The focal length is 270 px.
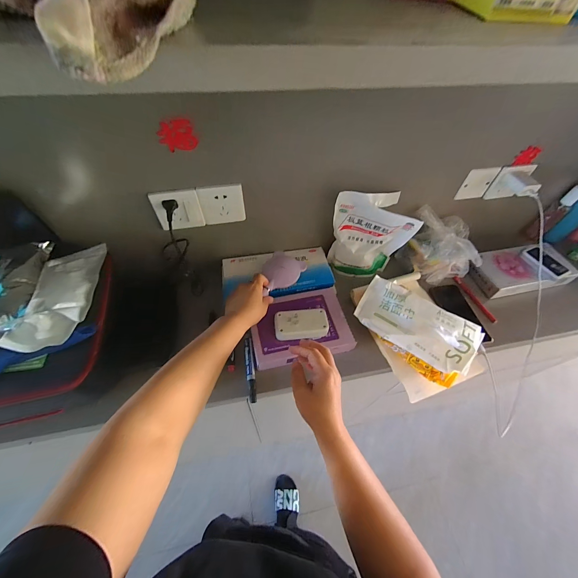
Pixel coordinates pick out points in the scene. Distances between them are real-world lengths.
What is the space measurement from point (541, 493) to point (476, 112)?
6.137 ft

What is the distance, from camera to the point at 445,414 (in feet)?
4.716

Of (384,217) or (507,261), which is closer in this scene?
(384,217)

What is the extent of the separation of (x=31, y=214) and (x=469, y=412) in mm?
1856

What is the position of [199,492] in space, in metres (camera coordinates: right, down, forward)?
(-0.423, 0.963, 1.260)

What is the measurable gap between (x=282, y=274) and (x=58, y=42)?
0.545 m

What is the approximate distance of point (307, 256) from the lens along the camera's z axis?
0.719 meters

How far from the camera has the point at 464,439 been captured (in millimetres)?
1373

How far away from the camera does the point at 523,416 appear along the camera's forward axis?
1.493 meters

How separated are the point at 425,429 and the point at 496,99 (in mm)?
1468

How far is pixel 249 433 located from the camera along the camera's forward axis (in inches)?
55.08

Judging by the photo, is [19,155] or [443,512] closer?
[19,155]

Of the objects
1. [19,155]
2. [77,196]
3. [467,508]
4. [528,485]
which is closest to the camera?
[19,155]

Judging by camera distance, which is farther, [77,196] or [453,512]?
[453,512]

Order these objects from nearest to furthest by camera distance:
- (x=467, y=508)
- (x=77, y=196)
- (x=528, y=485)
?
1. (x=77, y=196)
2. (x=467, y=508)
3. (x=528, y=485)

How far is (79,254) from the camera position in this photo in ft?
1.801

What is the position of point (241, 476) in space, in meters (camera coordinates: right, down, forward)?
(-0.236, 0.928, 1.319)

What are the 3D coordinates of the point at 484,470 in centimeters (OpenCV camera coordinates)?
(95.2, 88.3, 129.8)

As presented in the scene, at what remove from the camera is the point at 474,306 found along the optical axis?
70.1cm

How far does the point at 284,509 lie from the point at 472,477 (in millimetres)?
928

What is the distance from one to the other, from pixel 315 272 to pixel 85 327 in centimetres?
46.6

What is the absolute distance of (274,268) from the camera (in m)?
0.627

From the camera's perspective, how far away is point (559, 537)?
1.297m
